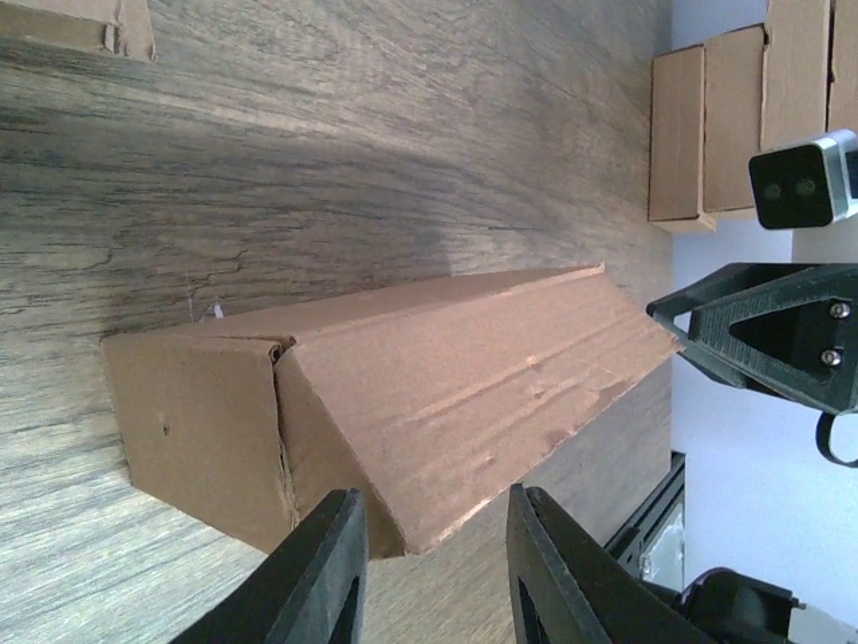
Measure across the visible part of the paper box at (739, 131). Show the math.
Actual span: about 18.7 cm
Opposite edges: (737, 218), (742, 30)
Span in pixels = sqrt((742 - 737)^2 + (218 - 30)^2) = 188 px
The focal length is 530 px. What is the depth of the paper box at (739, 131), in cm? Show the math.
Depth = focal length * actual span / span in pixels = 530 * 18.7 / 188 = 52.7 cm
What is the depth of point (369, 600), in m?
0.259
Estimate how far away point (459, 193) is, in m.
0.307
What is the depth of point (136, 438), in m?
0.160
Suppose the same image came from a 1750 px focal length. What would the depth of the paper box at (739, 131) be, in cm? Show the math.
Depth = focal length * actual span / span in pixels = 1750 * 18.7 / 188 = 174.1 cm
